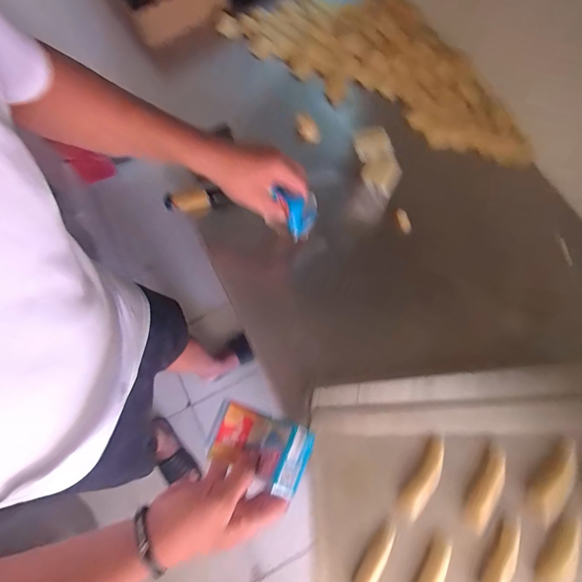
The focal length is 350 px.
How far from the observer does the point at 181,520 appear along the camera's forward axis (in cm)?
31.2

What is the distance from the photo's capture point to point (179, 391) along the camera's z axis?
129.8 centimetres

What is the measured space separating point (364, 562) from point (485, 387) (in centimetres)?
28.4

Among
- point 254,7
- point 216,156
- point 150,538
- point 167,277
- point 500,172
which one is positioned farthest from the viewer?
point 167,277

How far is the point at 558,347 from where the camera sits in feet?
1.77

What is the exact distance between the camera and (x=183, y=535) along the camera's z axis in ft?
1.01

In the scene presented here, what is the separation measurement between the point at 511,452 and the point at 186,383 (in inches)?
43.15

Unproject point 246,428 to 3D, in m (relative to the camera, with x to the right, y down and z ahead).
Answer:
(-0.048, 0.149, 0.374)

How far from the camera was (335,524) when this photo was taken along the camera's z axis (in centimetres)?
48.3

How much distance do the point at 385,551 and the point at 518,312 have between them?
0.41m

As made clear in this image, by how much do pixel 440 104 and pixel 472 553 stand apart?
725mm

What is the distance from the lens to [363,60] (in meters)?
0.71

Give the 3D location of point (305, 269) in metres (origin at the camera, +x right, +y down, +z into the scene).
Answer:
(0.028, -0.041, 0.660)

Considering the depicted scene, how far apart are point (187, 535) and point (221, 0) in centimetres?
94.6

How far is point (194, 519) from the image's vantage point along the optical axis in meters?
0.32

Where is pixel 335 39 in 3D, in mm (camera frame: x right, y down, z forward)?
(92, -523, 719)

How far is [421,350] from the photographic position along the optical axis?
627 mm

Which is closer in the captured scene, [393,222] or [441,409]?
[441,409]

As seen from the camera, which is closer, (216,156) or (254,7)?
(216,156)

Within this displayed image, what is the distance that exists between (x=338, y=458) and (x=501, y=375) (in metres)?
0.26

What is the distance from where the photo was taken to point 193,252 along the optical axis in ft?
3.88

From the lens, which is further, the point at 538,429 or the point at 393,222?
the point at 393,222

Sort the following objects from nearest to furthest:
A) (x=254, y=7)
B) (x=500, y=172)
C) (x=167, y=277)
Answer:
(x=500, y=172) → (x=254, y=7) → (x=167, y=277)
